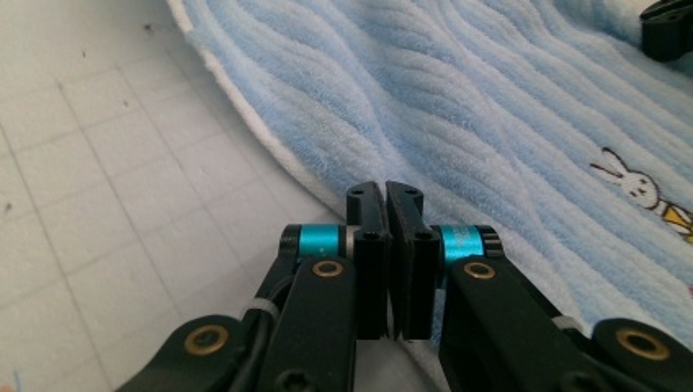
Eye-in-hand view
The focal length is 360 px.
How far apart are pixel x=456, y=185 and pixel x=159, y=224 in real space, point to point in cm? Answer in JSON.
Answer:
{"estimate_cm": 10}
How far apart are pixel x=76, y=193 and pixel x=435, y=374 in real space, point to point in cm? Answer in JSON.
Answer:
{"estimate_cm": 12}
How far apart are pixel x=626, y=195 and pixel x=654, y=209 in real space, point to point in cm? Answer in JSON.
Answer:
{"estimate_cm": 1}
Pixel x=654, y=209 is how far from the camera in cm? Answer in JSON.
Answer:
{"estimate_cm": 14}
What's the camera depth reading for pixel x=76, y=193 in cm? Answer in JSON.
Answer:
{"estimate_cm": 11}
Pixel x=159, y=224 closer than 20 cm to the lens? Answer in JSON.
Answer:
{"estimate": true}
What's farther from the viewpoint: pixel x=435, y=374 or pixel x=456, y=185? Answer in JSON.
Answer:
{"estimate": "pixel x=456, y=185"}
